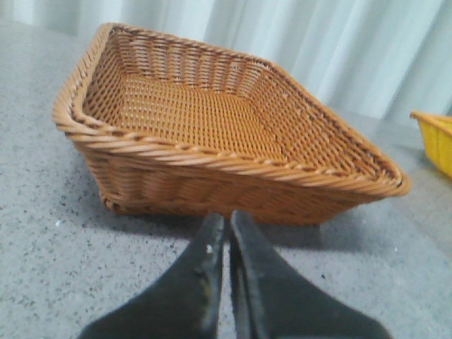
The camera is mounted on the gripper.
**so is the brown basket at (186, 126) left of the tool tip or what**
Yes

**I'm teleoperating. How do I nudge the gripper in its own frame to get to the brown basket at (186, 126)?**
Left: 3.7 cm, down: 2.4 cm and forward: 24.4 cm

